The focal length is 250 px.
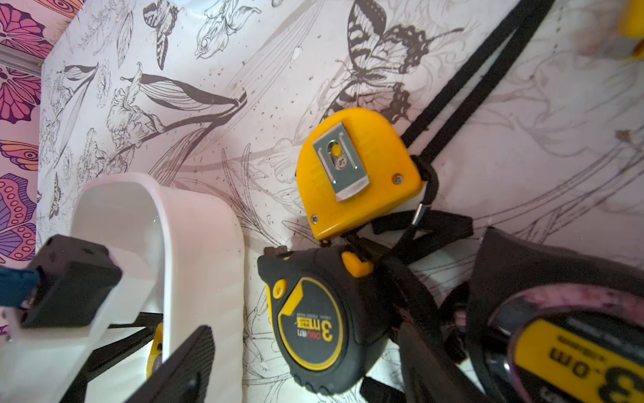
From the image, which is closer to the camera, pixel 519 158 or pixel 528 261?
pixel 528 261

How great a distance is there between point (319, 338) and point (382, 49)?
0.145 meters

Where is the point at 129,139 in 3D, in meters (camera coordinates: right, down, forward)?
(-0.241, -0.072, 0.292)

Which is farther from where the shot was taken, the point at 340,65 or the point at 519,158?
the point at 340,65

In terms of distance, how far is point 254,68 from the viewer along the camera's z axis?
7.47 inches

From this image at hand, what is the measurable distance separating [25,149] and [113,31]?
0.476 metres

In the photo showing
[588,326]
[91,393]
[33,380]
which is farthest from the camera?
[91,393]

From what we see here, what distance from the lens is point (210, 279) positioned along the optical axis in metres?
0.146

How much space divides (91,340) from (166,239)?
2.08 inches

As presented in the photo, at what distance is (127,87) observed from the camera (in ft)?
0.991

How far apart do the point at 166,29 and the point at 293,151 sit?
228 mm

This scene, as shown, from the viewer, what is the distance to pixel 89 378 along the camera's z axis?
5.31 inches

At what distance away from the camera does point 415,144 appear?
0.428 ft

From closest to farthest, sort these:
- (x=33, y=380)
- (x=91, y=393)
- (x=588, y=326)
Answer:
1. (x=588, y=326)
2. (x=33, y=380)
3. (x=91, y=393)

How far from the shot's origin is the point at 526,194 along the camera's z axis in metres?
0.109

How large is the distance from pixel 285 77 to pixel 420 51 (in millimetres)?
89

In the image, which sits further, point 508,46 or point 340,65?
point 340,65

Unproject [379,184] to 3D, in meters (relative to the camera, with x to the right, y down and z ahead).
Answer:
(0.026, -0.007, 0.115)

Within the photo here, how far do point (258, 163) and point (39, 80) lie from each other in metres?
0.810

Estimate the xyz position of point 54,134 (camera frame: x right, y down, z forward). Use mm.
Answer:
(-535, -124, 457)

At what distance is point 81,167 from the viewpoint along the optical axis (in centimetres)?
37.6

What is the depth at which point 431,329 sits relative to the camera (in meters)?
0.112

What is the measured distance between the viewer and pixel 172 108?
0.247m
